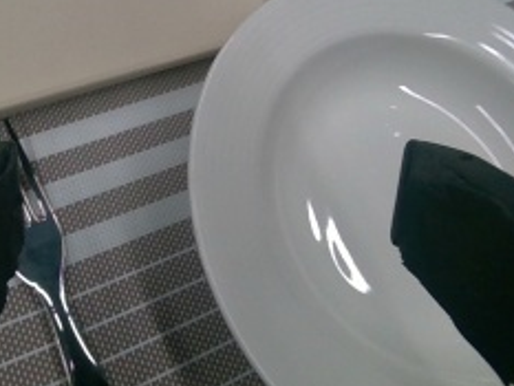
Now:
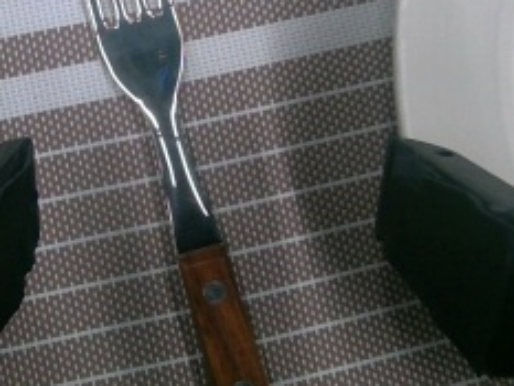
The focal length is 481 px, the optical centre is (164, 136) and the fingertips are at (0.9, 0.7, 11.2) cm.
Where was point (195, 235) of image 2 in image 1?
[89, 383]
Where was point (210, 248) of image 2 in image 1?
out of view
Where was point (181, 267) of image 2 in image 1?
out of view
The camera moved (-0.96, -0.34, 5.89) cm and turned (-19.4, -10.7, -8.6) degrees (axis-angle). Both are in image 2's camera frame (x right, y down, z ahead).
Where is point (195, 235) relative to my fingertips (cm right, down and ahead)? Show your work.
Same point in image 1: (89, 383)
Lens distortion: small
Corrected for the turn = (89, 383) rotated by (19.4, 10.7, 8.6) degrees = (162, 194)
Parallax in y = 194 − 235 = -41 px
Pixels from centre = 194 − 136 = 58 px
Depth = (focal length × move down − pixels from centre × move ahead) / parallax = (481 × (-0.34) − 58 × 5.89) / (-41) = (-163.54 − 341.62) / (-41) = -505.16 / (-41) = 12.3 cm
Right of the camera = (x − centre x) × depth / focal length = (195 − 164) × 12.3 / 481 = 0.8 cm
Down from the camera = (y − centre y) × depth / focal length = (235 − 136) × 12.3 / 481 = 2.5 cm
Offset = (right, down, depth) − fingertips = (0.8, 2.5, 12.3) − (0.9, 0.7, 11.2) = (-0.1, 1.8, 1.1) cm
If I closed now, would that point be between the fingertips? no
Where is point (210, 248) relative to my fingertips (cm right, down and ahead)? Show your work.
Same point in image 1: out of view, so can't triangulate
Estimated depth ≈ 12.9 cm
Right of the camera = (x − centre x) × depth / focal length = (210 − 164) × 12.9 / 481 = 1.2 cm
Down from the camera = (y − centre y) × depth / focal length = (248 − 136) × 12.9 / 481 = 3.0 cm
Offset = (right, down, depth) − fingertips = (1.2, 3.0, 12.9) − (0.9, 0.7, 11.2) = (0.3, 2.3, 1.7) cm
If I closed now, would that point be between the fingertips? no
